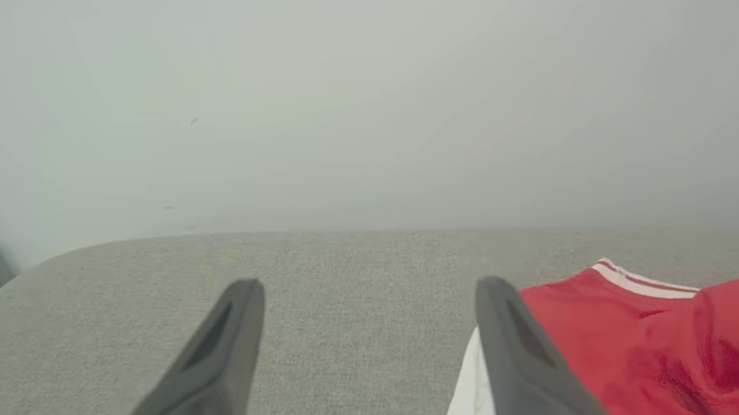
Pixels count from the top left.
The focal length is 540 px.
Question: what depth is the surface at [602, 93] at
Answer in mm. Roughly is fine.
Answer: 566

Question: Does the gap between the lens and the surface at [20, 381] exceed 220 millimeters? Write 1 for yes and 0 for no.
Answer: 1

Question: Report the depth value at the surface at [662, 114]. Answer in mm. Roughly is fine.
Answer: 566

